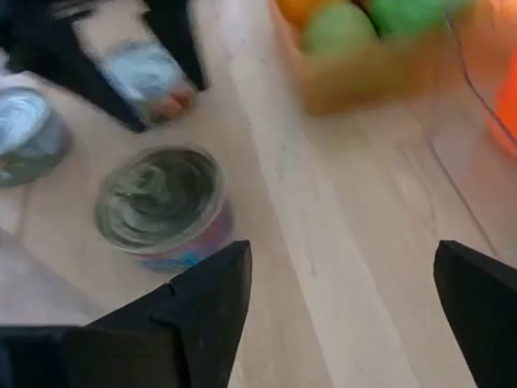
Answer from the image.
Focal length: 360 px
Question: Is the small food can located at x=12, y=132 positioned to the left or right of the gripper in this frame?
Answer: left

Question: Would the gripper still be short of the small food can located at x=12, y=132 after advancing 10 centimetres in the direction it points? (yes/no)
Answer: yes

